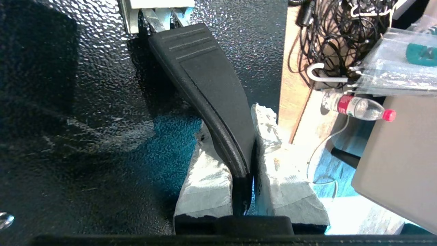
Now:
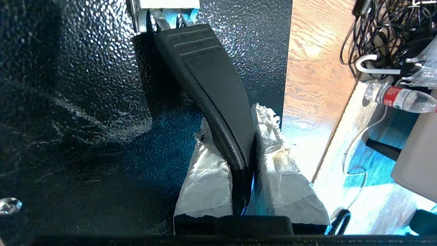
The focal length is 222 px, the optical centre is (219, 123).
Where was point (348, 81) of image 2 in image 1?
[301, 89]
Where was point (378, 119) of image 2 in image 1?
[341, 128]
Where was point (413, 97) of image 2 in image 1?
[365, 105]
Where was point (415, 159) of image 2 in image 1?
[372, 167]
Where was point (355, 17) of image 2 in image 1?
[299, 27]
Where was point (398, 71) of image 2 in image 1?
[346, 79]
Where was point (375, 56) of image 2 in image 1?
[322, 64]
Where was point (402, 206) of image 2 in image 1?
[386, 220]
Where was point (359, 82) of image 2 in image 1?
[313, 90]
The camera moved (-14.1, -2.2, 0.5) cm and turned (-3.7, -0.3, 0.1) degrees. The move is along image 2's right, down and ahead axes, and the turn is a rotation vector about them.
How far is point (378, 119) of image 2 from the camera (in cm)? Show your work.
Match in image 1: (341, 128)
Lens distortion: small
Corrected for the turn = (341, 128) rotated by (3.7, 0.3, -0.1) degrees = (343, 113)
Disparity in x = 343 - 378 = -35 px
Pixels from centre = 343 - 219 = 124 px
Depth = (focal length * move right - pixels from centre * move ahead) / disparity = (222 * (-14.1) - 124 * 0.5) / (-35) = (-3130.2 - 62) / (-35) = -3192.2 / (-35) = 91.2 cm
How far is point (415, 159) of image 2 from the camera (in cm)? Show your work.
Match in image 1: (372, 167)
Lens distortion: small
Corrected for the turn = (372, 167) rotated by (3.7, 0.3, -0.1) degrees = (372, 152)
Disparity in x = 372 - 415 = -43 px
Pixels from centre = 372 - 219 = 153 px
Depth = (focal length * move right - pixels from centre * move ahead) / disparity = (222 * (-14.1) - 153 * 0.5) / (-43) = (-3130.2 - 76.5) / (-43) = -3206.7 / (-43) = 74.6 cm
